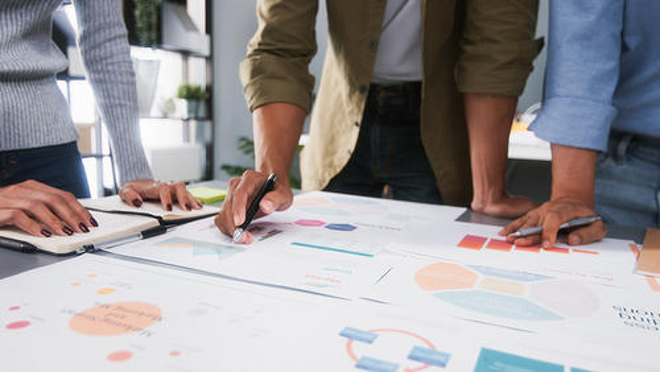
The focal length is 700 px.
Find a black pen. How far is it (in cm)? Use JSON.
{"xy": [561, 226], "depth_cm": 98.8}
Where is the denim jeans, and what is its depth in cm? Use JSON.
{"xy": [390, 149], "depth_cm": 142.8}
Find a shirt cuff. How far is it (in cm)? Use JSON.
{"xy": [574, 123], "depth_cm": 110.8}
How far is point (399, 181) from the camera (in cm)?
145.5
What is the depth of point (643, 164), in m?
1.173
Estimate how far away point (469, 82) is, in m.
1.304
